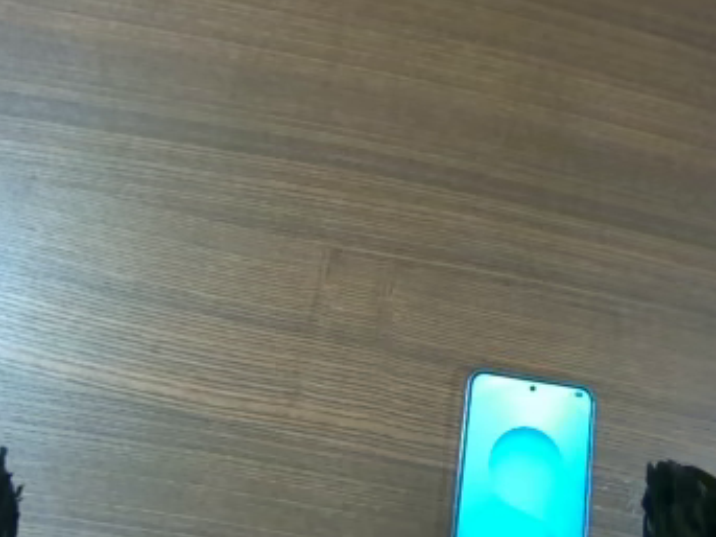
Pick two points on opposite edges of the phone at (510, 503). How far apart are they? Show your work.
True span ≈ 7.1 cm
Edges: (453, 500), (587, 508)
Span in pixels = √((587 - 453)² + (508 - 500)²) = 134 px
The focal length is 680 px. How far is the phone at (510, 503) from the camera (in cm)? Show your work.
Depth = focal length × true span / span in pixels = 680 × 7.1 / 134 = 36.0 cm
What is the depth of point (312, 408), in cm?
35.5
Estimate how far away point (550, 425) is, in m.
0.359
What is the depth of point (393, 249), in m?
0.382
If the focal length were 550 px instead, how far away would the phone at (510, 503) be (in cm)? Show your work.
Depth = focal length × true span / span in pixels = 550 × 7.1 / 134 = 29.1 cm
